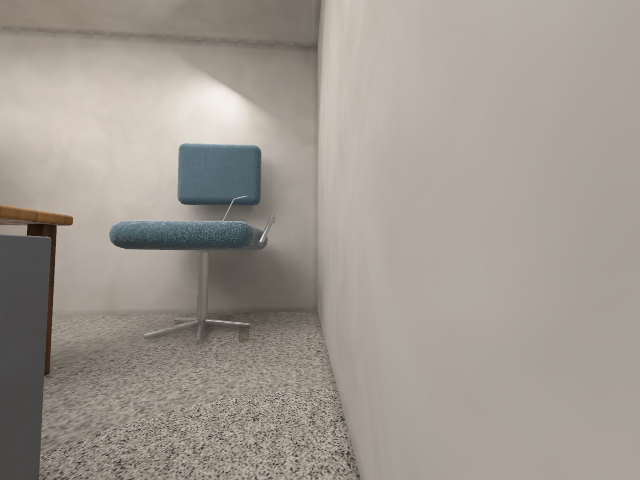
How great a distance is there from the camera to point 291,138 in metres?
2.49

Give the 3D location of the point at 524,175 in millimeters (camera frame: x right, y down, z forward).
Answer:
(134, -42, 167)

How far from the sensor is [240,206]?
2.42 m

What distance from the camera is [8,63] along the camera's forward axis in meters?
2.34

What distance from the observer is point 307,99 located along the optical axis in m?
2.52

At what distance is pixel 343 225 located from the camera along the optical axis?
90.6 centimetres

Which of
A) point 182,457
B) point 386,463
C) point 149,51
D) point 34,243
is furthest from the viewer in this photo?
point 149,51

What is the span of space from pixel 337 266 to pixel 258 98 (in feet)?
7.13

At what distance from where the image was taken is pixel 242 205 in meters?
2.28

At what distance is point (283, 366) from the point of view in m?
1.25

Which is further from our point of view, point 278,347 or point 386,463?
point 278,347

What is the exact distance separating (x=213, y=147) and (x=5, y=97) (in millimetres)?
2010

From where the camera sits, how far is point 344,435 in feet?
2.56

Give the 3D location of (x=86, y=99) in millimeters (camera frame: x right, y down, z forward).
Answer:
(-2179, -1311, 2375)

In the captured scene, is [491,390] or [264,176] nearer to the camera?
[491,390]

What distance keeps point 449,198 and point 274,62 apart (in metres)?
2.90

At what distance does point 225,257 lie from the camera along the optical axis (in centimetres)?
239.2

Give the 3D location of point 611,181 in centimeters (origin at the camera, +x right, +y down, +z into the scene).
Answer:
(13.7, -2.8, 12.0)

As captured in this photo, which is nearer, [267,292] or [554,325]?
[554,325]

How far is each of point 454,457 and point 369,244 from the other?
14.51 inches

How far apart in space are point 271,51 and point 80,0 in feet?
5.07

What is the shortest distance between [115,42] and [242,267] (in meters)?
2.46

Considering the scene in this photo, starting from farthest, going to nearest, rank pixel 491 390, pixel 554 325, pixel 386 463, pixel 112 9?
pixel 112 9 → pixel 386 463 → pixel 491 390 → pixel 554 325
